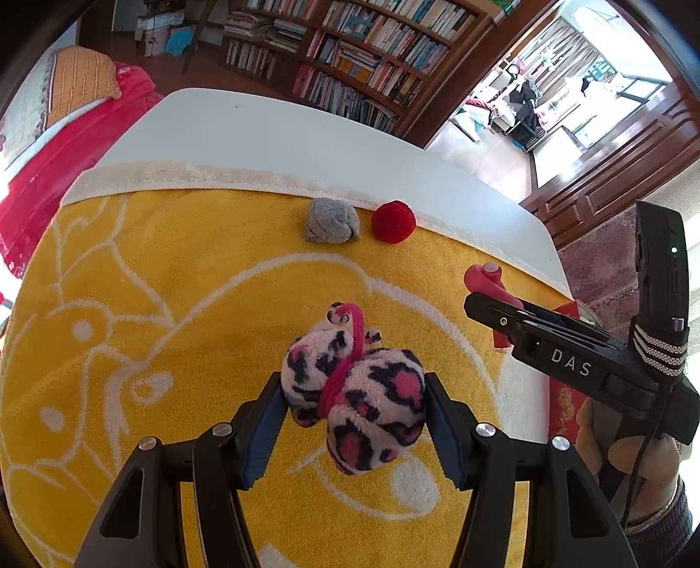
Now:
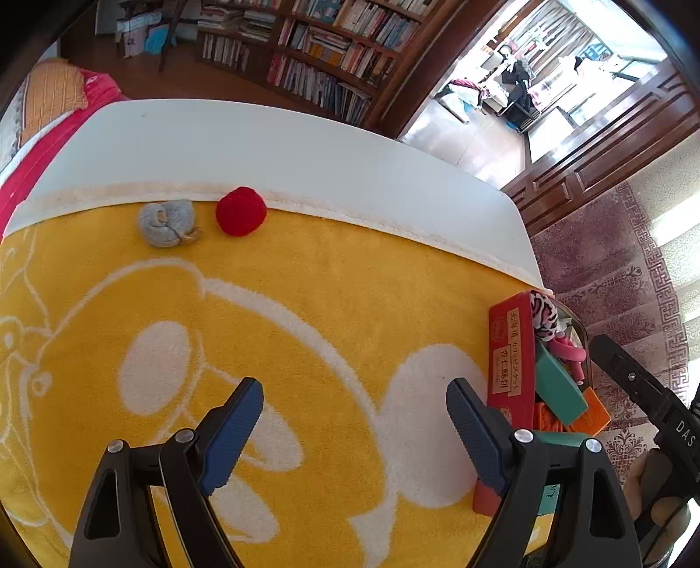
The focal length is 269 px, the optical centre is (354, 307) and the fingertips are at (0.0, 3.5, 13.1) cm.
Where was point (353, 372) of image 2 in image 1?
[481, 359]
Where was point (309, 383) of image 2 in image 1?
[457, 368]
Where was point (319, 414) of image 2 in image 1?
[465, 392]
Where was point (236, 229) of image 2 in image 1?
[394, 237]
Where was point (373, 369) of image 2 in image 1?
[491, 358]
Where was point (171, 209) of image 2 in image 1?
[346, 209]
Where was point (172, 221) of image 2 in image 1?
[351, 220]
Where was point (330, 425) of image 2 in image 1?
[472, 400]
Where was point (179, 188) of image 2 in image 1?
[324, 189]
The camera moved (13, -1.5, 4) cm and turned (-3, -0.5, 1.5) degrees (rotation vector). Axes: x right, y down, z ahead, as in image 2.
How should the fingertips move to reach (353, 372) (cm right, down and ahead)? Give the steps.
Same point in image 1: (481, 359)
Lens distortion: too large to triangulate
Estimated depth ~ 20.6 cm
Right of the camera = (x - centre x) * depth / focal length = (353 - 354) * 20.6 / 269 = -0.1 cm
Down from the camera = (y - centre y) * depth / focal length = (372 - 307) * 20.6 / 269 = 5.0 cm
From the fingertips = (right, down, depth) - fingertips = (-0.1, 5.0, 20.6) - (0.0, 3.5, 13.1) = (-0.1, 1.5, 7.5) cm
Between the fingers? no
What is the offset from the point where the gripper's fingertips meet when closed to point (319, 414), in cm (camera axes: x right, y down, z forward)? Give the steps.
Same point in image 1: (465, 392)
Lens distortion: too large to triangulate
Estimated depth ~ 18.5 cm
Right of the camera ~ -2.6 cm
Down from the camera ~ 7.8 cm
From the fingertips = (right, down, depth) - fingertips = (-2.6, 7.8, 18.5) - (0.0, 3.5, 13.1) = (-2.6, 4.3, 5.4) cm
Between the fingers? no
